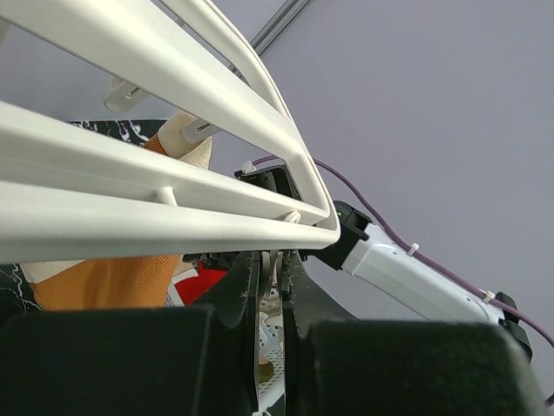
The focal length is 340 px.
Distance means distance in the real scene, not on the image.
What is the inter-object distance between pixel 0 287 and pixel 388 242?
47.9cm

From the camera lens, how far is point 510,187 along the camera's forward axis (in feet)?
2.018

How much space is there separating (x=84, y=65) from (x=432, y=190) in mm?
658

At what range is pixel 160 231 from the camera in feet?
0.219

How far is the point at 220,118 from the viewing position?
0.455 feet

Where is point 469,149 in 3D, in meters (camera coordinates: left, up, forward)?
(-0.361, 0.109, 0.631)

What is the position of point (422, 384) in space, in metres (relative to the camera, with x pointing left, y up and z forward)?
(-0.013, -0.016, 0.030)

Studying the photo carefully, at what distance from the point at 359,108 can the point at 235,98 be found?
0.617 metres

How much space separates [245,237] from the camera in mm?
96

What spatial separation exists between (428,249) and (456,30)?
42.0 cm

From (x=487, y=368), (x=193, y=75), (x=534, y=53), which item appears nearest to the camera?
(x=487, y=368)

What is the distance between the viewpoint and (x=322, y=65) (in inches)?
28.25

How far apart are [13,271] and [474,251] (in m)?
0.771

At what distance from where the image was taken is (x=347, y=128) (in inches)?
28.55

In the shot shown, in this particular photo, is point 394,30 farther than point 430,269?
Yes

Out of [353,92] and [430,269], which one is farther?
[353,92]

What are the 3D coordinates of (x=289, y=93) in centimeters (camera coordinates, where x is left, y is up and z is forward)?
(-2.8, 25.6, 76.3)

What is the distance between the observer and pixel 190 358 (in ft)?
0.130

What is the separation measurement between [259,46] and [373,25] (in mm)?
246

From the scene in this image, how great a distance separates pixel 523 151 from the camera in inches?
23.43

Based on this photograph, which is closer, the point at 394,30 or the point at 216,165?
the point at 394,30

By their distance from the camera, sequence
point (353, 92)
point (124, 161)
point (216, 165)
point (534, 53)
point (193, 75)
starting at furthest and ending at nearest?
point (216, 165) → point (353, 92) → point (534, 53) → point (193, 75) → point (124, 161)

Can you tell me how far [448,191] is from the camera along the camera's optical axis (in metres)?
0.667
